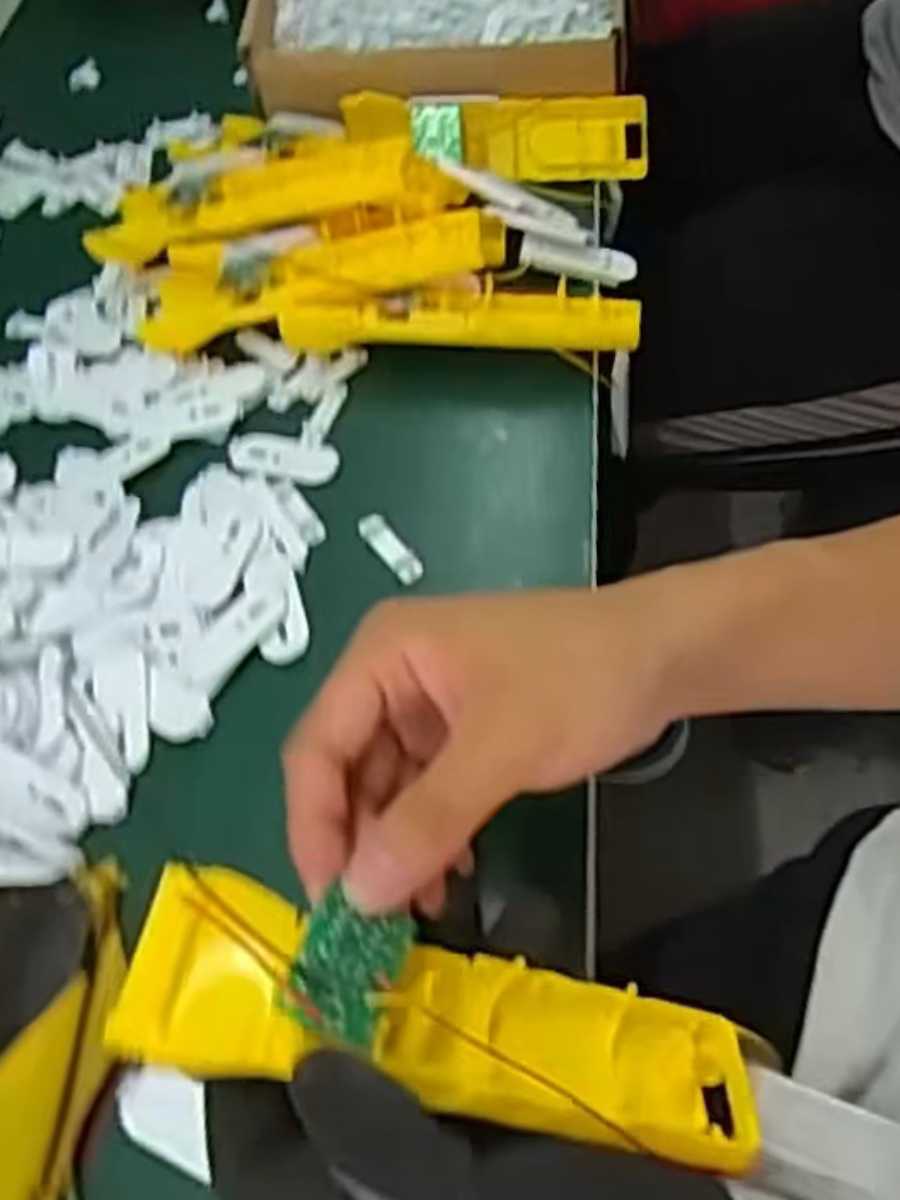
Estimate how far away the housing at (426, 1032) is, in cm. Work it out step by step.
Edge pixels: (132, 958), (756, 1090)
Actual span ~ 16.4 cm
Span in pixels = sqrt((756 - 132)**2 + (1090 - 958)**2) = 638 px
Focal length ~ 1150 px
Distance from the camera = focal length * actual span / span in pixels = 1150 * 16.4 / 638 = 29.6 cm
